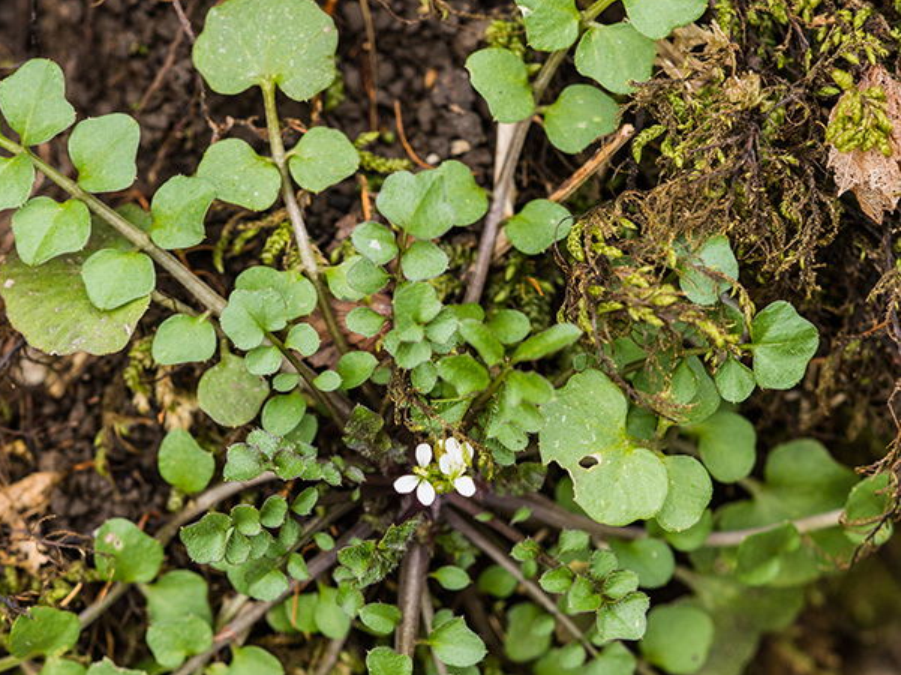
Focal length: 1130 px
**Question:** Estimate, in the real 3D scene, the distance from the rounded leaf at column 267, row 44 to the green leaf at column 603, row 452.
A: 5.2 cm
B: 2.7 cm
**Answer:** A

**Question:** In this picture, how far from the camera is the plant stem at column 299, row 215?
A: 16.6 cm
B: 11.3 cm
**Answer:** B

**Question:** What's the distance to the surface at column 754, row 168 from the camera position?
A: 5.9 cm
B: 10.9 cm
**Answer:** B

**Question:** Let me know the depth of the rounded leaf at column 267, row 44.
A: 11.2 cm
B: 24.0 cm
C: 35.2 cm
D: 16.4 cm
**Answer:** A

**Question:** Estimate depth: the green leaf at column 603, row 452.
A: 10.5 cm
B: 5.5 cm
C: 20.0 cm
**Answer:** A

